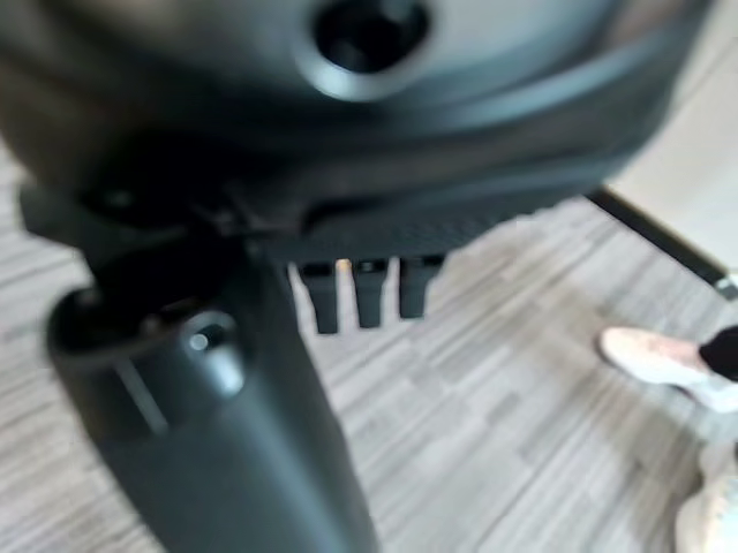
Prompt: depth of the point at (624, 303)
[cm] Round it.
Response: 79 cm

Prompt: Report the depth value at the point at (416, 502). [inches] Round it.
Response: 21 in

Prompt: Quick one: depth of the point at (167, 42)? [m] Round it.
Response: 0.04 m

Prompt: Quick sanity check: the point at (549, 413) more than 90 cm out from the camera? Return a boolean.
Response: false

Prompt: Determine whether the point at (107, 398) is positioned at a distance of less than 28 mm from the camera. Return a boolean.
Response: false

